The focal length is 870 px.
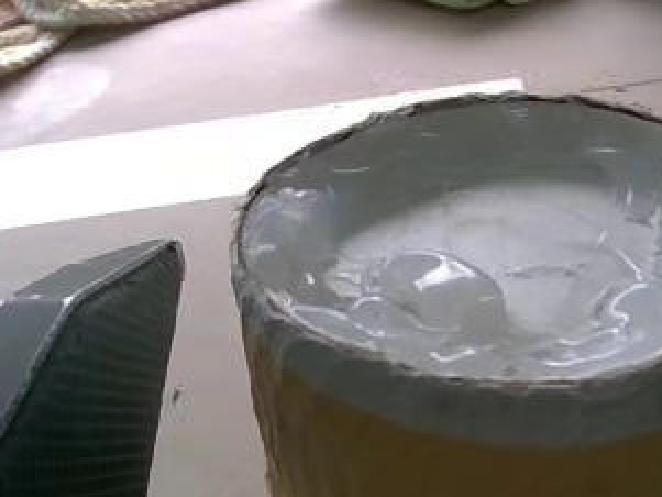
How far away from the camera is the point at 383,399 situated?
0.073 m

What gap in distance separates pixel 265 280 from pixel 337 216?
0.044ft

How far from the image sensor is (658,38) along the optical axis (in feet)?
1.131

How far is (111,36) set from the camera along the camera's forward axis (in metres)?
0.451

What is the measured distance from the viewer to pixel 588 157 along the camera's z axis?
0.093m

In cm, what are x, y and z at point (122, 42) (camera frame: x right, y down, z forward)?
(-10.3, -10.3, 44.2)

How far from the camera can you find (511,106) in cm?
10.1

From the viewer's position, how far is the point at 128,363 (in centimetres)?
8.8

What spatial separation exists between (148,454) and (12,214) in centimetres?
21.9

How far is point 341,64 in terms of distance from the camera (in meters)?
0.370

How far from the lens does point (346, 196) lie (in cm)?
9.4

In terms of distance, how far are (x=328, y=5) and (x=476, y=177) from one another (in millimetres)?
369

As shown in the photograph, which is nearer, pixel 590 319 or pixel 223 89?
pixel 590 319

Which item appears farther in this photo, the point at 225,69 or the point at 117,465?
the point at 225,69

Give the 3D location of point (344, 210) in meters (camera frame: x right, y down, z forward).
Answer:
(0.002, -0.004, 0.092)

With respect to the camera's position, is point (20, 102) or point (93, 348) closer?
point (93, 348)

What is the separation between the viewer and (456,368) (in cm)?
7.2

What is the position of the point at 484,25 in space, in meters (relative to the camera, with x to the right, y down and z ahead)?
(0.070, -0.101, 0.386)

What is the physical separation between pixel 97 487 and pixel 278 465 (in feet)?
0.058
